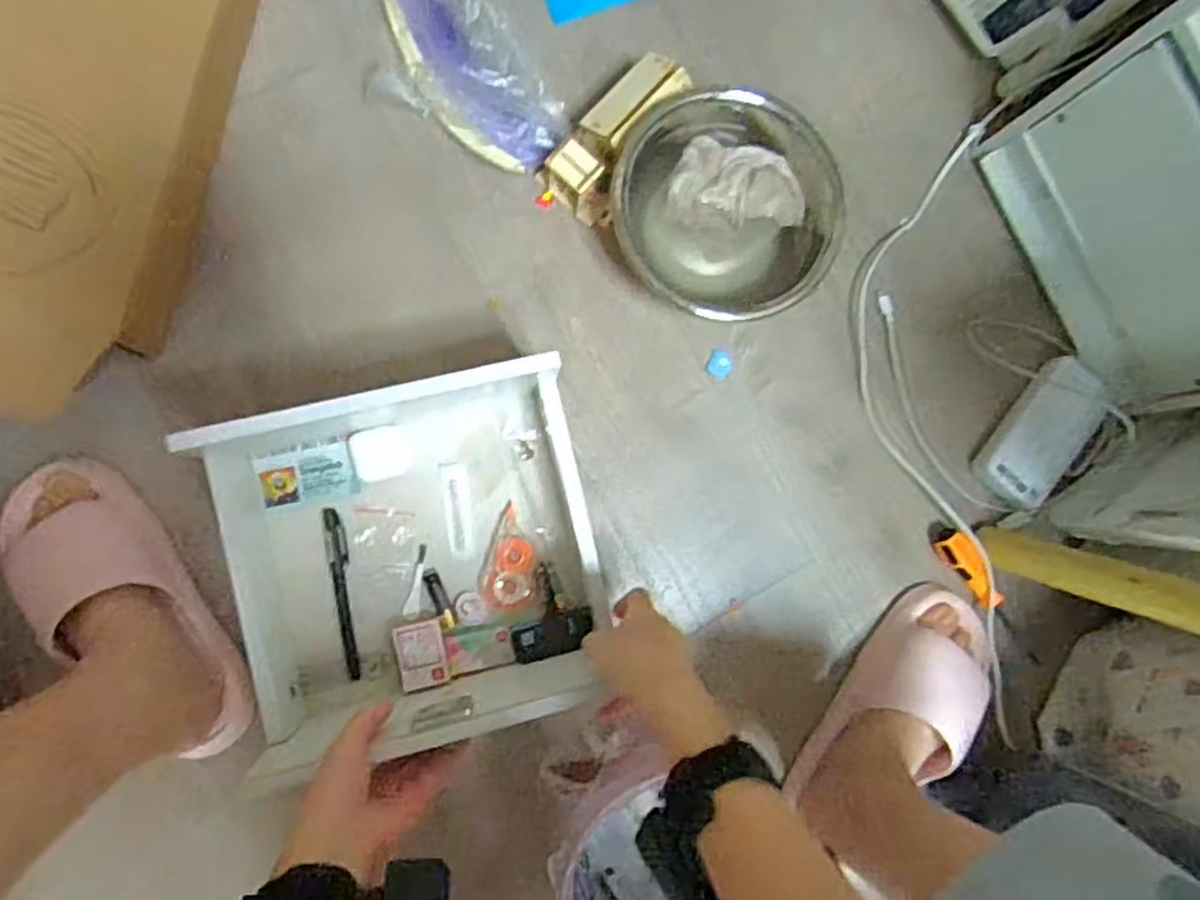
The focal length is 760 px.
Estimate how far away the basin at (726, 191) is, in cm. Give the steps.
Endpoints: (609, 204), (845, 204)
Real size ≈ 20.5 cm
Size in pixels = 845 − 609 = 236 px
Distance = focal length × real size / size in pixels = 760 × 20.5 / 236 = 66.0 cm
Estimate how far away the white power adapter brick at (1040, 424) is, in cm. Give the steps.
Endpoints: (1090, 370), (995, 497)
Real size ≈ 14.8 cm
Size in pixels = √((1090 − 995)² + (497 − 370)²) = 159 px
Distance = focal length × real size / size in pixels = 760 × 14.8 / 159 = 70.7 cm
